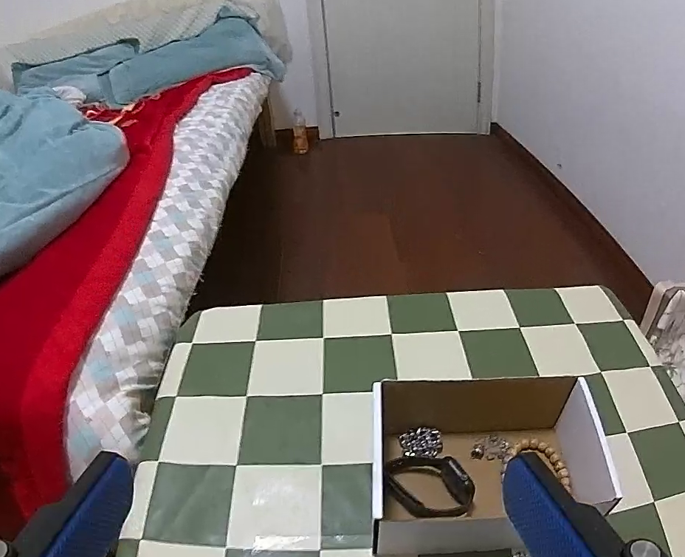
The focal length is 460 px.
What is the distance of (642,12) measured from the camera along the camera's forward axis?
0.917 m

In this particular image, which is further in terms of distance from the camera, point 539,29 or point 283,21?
point 283,21

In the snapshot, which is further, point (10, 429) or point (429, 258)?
point (429, 258)

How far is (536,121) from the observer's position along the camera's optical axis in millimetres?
1809

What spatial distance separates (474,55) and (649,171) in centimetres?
130.9

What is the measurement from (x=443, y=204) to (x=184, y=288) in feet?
4.122

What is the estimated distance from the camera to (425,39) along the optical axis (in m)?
2.025

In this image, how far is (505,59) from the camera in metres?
1.971

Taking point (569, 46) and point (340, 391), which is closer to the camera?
point (340, 391)

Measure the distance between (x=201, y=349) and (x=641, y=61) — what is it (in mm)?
1360

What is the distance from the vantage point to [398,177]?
1884 mm

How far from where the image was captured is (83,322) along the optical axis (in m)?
0.463

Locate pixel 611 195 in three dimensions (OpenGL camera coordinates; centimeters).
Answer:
(89.9, 29.6, -130.9)

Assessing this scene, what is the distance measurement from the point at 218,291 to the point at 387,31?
155.6cm

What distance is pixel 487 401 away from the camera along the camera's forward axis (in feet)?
1.165

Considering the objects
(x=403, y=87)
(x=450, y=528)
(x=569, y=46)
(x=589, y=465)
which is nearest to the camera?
(x=450, y=528)

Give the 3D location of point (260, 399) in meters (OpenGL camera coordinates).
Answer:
(-0.079, -0.117, -0.423)

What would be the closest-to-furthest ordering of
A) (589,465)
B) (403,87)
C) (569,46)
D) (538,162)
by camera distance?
(589,465)
(569,46)
(538,162)
(403,87)

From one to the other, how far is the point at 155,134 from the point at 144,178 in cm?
28.8

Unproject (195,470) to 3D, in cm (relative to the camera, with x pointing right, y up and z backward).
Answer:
(-12.8, -16.7, -35.8)

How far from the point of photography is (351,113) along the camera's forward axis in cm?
225.4

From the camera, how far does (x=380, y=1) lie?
1901 mm

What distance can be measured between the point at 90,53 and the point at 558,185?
7.318 feet
